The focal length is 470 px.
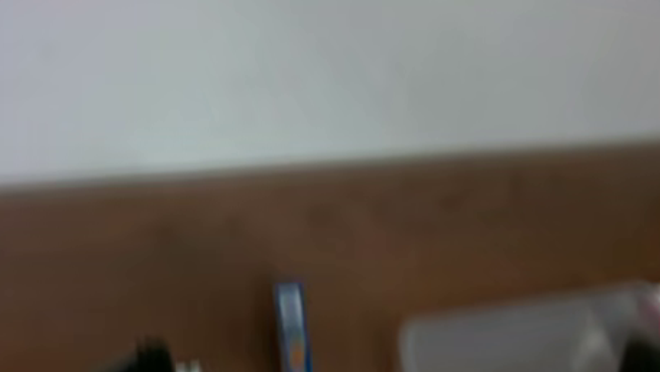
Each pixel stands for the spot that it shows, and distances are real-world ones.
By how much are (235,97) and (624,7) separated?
1.895 feet

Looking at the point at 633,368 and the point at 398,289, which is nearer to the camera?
the point at 633,368

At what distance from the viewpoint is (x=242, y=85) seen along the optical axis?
62.2 cm

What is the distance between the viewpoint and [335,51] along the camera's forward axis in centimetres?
61.0

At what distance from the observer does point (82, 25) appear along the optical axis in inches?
21.18

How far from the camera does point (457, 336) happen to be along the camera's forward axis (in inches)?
18.73

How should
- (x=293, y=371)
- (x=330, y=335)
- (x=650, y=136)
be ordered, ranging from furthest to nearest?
(x=650, y=136) > (x=330, y=335) > (x=293, y=371)

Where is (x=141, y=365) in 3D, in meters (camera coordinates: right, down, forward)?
(-0.033, 0.032, 0.087)

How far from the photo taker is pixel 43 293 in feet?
1.830

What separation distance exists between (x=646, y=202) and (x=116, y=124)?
0.838m

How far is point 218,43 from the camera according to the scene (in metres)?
0.578

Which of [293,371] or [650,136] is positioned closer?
[293,371]

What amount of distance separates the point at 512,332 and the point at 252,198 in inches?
15.46

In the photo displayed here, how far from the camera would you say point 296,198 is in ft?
2.278

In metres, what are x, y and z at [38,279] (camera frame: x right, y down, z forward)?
(-0.331, 0.107, 0.571)

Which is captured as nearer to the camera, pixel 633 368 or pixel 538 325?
pixel 633 368

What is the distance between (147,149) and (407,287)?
0.393 metres

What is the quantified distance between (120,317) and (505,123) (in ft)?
2.031

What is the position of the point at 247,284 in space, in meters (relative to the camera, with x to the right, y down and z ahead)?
(-0.099, 0.121, 0.583)

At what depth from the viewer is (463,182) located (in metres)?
0.752

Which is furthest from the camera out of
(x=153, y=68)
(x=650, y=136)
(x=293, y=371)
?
(x=650, y=136)

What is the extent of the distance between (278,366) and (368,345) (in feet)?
0.334

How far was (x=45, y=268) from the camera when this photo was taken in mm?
582
